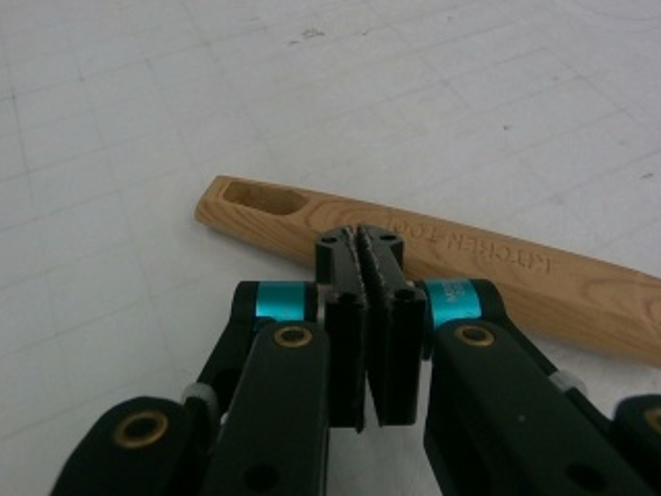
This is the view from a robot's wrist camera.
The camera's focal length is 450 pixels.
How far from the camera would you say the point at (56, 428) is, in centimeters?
Depth: 9.6 cm.
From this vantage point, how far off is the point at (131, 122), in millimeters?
Depth: 149 mm.
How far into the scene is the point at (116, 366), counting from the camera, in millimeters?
104 mm from the camera.
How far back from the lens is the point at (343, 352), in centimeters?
Roughly 7.5 cm.
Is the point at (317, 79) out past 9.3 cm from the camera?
Yes
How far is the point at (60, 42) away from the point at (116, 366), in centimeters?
I get 14.0 cm.
